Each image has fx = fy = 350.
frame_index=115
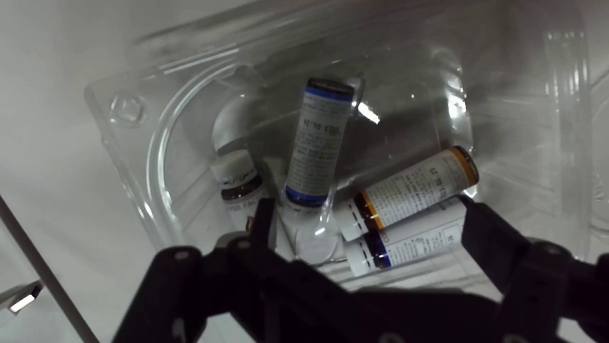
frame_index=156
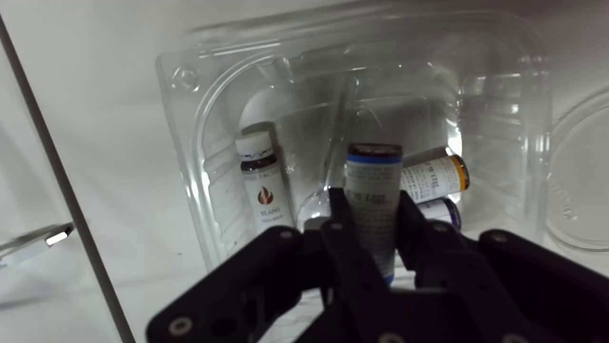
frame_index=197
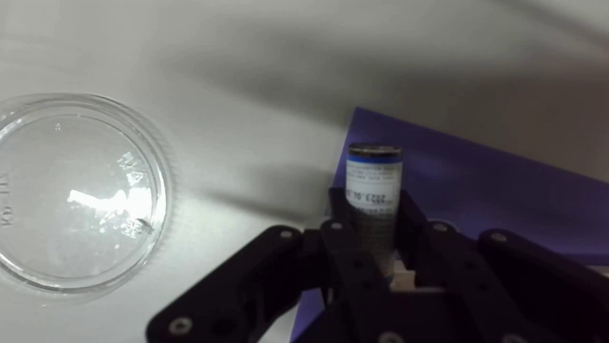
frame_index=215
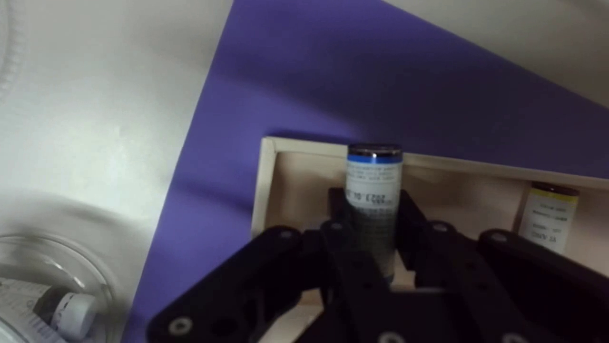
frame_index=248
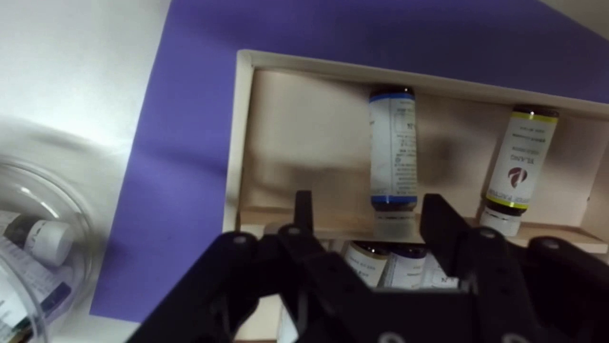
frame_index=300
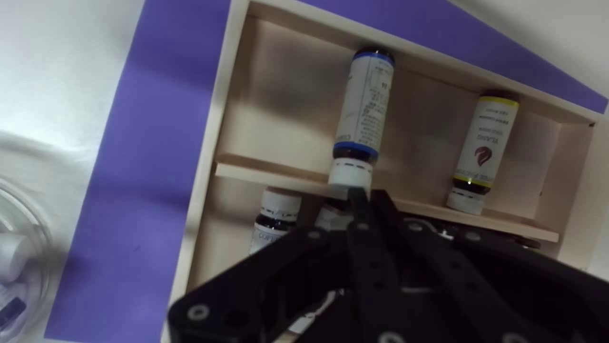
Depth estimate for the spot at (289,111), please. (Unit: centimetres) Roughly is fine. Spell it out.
twenty centimetres
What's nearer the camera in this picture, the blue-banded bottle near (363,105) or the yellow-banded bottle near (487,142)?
the blue-banded bottle
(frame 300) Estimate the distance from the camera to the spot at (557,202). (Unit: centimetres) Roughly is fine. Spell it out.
twenty-five centimetres
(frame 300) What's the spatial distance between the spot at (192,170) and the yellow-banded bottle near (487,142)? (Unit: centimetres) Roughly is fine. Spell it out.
eighteen centimetres
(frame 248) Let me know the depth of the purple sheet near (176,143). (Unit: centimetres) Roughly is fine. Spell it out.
nineteen centimetres
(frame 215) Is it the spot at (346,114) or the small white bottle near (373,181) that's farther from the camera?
the spot at (346,114)
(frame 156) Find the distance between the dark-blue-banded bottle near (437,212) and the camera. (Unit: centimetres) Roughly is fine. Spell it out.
twenty-two centimetres
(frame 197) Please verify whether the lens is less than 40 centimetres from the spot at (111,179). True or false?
true
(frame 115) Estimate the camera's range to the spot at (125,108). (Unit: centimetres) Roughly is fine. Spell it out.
eighteen centimetres
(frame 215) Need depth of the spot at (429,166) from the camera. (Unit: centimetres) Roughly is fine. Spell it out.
nineteen centimetres
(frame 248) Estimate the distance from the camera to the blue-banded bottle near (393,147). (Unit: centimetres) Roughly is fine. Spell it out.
eighteen centimetres
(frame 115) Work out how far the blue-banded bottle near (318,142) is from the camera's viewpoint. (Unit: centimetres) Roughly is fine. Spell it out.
seventeen centimetres
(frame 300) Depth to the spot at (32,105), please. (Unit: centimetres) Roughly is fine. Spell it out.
seventeen centimetres
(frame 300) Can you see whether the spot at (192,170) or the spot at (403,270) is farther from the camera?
the spot at (192,170)
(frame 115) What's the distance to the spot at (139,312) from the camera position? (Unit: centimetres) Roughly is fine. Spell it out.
eight centimetres
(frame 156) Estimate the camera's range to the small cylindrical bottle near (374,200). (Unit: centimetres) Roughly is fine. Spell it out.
fifteen centimetres
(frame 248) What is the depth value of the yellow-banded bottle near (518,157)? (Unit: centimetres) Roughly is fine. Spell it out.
twenty centimetres
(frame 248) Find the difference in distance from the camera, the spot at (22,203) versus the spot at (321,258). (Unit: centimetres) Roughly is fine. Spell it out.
eight centimetres
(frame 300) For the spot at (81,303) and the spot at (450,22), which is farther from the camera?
the spot at (450,22)
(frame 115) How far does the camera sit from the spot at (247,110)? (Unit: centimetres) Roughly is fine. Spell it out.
nineteen centimetres
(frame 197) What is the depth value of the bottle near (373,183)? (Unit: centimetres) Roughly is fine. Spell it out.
fifteen centimetres
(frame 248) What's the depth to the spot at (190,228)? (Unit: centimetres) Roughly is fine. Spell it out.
twenty centimetres
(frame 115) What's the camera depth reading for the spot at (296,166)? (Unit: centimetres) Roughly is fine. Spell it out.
eighteen centimetres
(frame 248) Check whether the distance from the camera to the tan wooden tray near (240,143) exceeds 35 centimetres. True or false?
false
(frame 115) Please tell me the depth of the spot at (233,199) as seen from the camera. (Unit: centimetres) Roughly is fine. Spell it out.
eighteen centimetres
